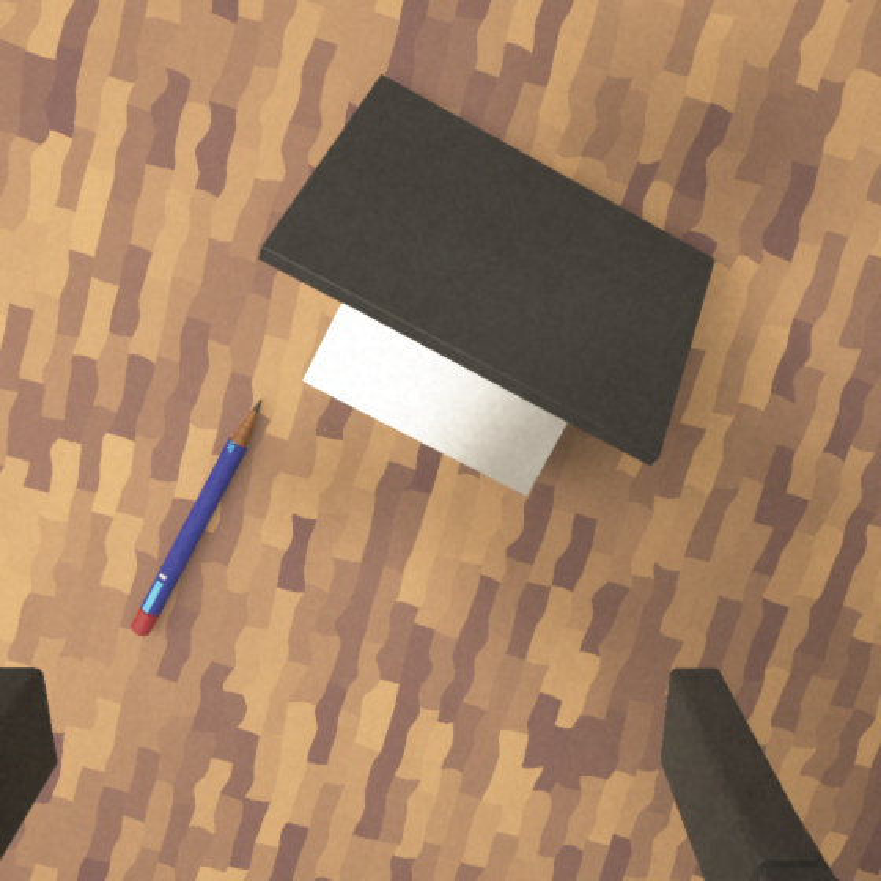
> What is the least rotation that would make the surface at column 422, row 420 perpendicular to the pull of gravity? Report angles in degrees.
0
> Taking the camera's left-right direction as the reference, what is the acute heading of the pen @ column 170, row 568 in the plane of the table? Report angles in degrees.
61
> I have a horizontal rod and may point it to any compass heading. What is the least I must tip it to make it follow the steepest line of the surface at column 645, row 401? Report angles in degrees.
41
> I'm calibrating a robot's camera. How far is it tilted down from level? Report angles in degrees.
80
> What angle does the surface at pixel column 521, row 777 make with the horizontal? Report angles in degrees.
0
